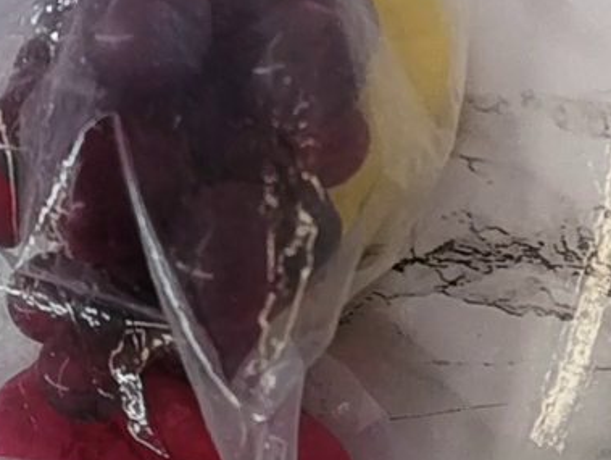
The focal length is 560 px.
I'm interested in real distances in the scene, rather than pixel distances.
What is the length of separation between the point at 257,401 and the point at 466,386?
67 mm

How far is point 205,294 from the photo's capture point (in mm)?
84

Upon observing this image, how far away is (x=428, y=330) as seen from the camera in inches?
5.55

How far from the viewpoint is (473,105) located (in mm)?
147

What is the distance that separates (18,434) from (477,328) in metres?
0.11

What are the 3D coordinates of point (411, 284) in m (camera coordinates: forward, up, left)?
(0.146, -0.015, -0.028)

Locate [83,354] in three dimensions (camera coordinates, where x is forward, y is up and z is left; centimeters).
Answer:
(9.6, -2.3, 4.1)

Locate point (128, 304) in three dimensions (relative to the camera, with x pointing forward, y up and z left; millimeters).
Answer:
(92, -13, 31)

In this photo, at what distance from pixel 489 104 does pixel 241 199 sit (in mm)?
89

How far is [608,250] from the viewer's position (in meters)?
0.12

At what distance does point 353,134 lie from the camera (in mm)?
90

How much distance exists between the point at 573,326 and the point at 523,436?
0.03 m

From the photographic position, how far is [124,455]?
0.10m

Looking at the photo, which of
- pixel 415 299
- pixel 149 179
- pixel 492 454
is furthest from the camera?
pixel 415 299

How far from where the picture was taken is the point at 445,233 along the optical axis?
0.14 meters

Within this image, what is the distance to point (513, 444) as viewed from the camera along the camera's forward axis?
0.12 metres

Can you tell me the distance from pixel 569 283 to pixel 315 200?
0.240 feet

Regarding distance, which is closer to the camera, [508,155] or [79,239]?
[79,239]

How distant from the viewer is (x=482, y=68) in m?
0.15

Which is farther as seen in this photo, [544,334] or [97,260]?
[544,334]

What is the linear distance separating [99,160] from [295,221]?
33 millimetres

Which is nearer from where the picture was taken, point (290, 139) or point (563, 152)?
point (290, 139)

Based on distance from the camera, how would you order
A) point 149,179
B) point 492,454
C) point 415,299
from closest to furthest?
point 149,179
point 492,454
point 415,299
